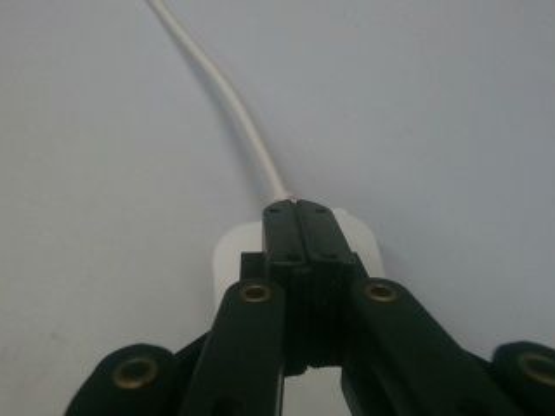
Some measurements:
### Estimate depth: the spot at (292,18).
25.5 centimeters

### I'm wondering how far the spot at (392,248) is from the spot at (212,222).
9.0 centimeters

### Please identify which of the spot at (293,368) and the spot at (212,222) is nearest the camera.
The spot at (293,368)

